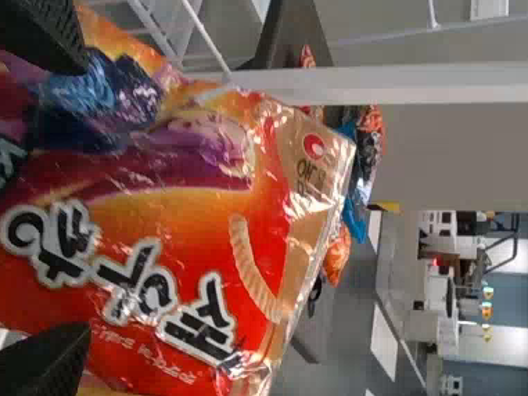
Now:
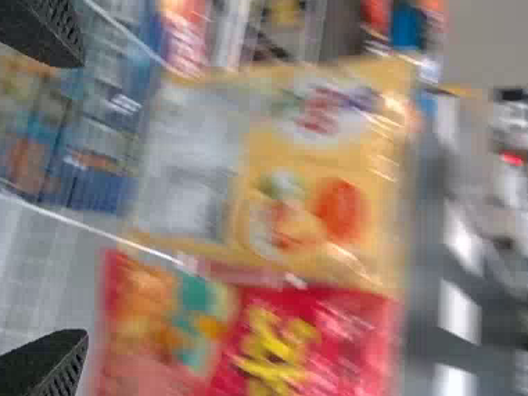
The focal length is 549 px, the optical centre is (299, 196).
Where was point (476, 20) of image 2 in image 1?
[416, 141]
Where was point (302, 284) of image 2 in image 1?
out of view
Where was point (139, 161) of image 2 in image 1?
out of view
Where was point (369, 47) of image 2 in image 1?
hidden
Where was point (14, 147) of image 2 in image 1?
out of view
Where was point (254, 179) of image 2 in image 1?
out of view
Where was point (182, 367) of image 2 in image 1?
out of view
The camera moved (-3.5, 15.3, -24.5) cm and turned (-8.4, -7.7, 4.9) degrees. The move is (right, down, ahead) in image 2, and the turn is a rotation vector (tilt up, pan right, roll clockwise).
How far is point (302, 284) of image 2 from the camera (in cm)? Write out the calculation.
Same point in image 1: out of view, so can't triangulate
Depth by eye ≈ 39.4 cm
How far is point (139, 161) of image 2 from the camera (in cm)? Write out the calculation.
Same point in image 1: out of view, so can't triangulate
Depth by eye ≈ 44.5 cm
